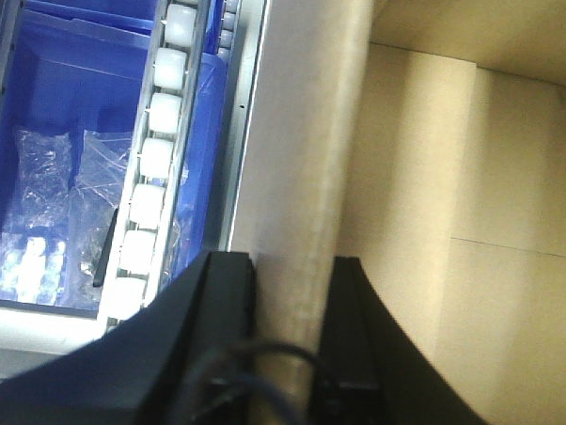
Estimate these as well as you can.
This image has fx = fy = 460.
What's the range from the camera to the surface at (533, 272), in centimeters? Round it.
36 cm.

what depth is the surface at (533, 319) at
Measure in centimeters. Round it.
36 cm.

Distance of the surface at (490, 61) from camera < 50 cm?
Yes.

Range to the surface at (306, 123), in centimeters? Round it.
8 cm.

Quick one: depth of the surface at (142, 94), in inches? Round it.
15 in.

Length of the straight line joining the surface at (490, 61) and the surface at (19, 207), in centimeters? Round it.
77 cm.

